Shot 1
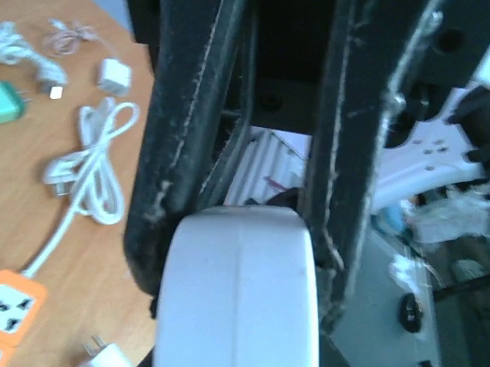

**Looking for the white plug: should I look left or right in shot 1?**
Left

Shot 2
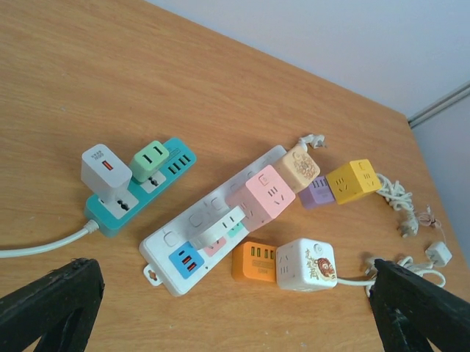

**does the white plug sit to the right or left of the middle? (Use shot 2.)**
Left

